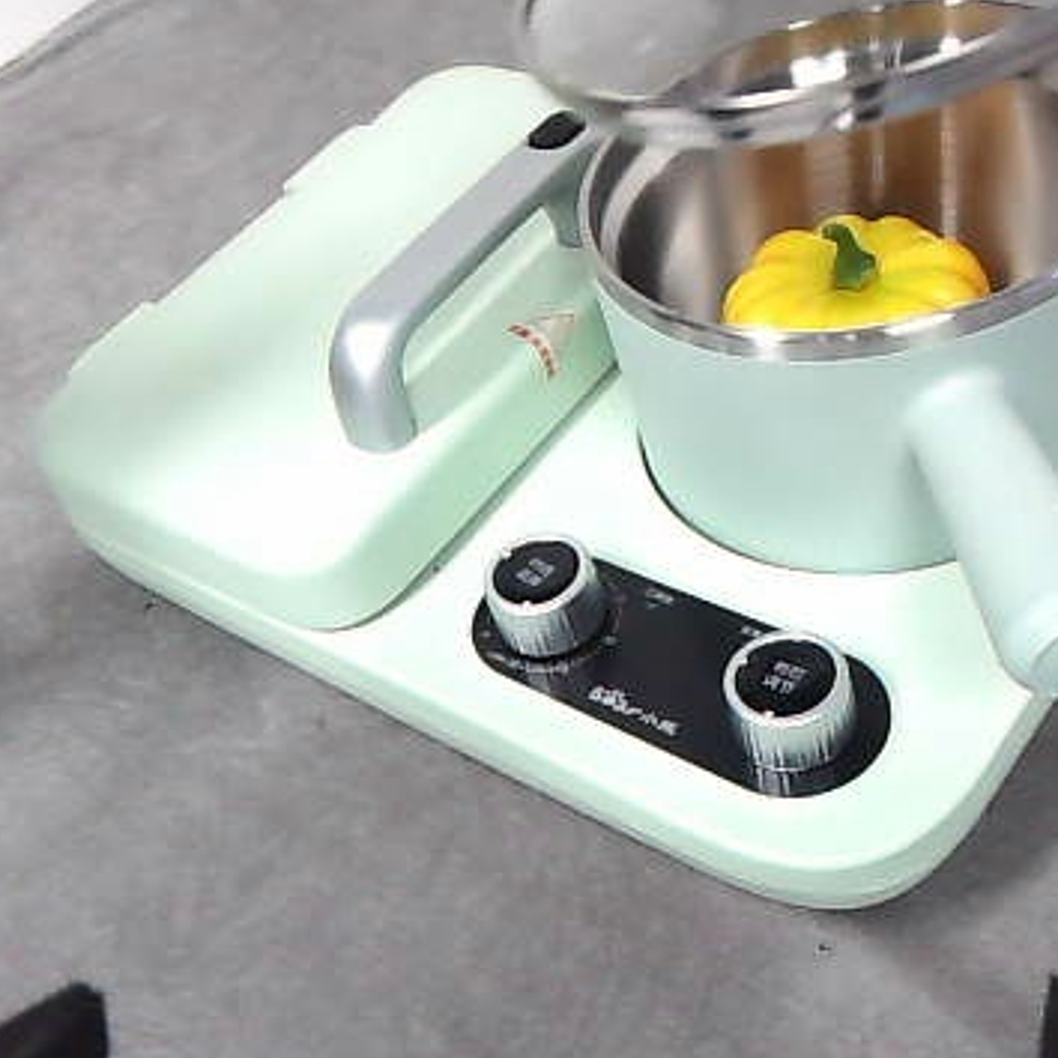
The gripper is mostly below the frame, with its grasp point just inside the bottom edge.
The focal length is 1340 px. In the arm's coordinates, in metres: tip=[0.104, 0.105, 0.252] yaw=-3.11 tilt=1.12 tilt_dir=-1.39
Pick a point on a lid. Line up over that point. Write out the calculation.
Lid: pixel (817, 49)
Going straight down, the gripper lands: below the image
Error right in the image ≈ 0.050 m
Error up in the image ≈ 0.353 m
Image right, in the arm's axes = (cos(yaw), sin(yaw)) = (cos(-3.11), sin(-3.11)) = (-1.000, -0.032)
Image up, in the arm's axes = (-sin(yaw), cos(yaw)) = (0.032, -1.000)
Move = error right * image right + error up * image up = 0.050 * (-1.000, -0.032) + 0.353 * (0.032, -1.000) = (-0.039, -0.355) m
New position = tip + move = (0.104, 0.105) + (-0.039, -0.355) = (0.065, -0.250) m
Distance to move = sqrt((-0.039)^2 + (-0.355)^2) = 0.357 m
Lined up already (within 0.02 m)? 0.357 >= 0.02, so no
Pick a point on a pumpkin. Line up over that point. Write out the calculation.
Pumpkin: pixel (853, 273)
Going straight down, the gripper lands: below the image
Error right in the image ≈ 0.047 m
Error up in the image ≈ 0.291 m
Image right, in the arm's axes = (cos(yaw), sin(yaw)) = (cos(-3.11), sin(-3.11)) = (-1.000, -0.032)
Image up, in the arm's axes = (-sin(yaw), cos(yaw)) = (0.032, -1.000)
Move = error right * image right + error up * image up = 0.047 * (-1.000, -0.032) + 0.291 * (0.032, -1.000) = (-0.038, -0.293) m
New position = tip + move = (0.104, 0.105) + (-0.038, -0.293) = (0.066, -0.188) m
Distance to move = sqrt((-0.038)^2 + (-0.293)^2) = 0.295 m
Lined up already (within 0.02 m)? 0.295 >= 0.02, so no
